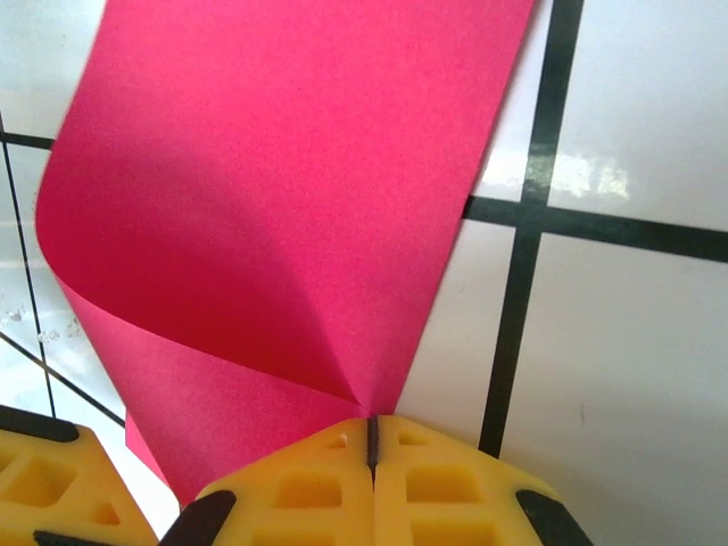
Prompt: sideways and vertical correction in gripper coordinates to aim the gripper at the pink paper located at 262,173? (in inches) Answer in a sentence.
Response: You'd move 1.0 in left and 1.9 in up.

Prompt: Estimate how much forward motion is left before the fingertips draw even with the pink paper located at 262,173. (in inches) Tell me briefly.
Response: About 1.2 in, forward only.

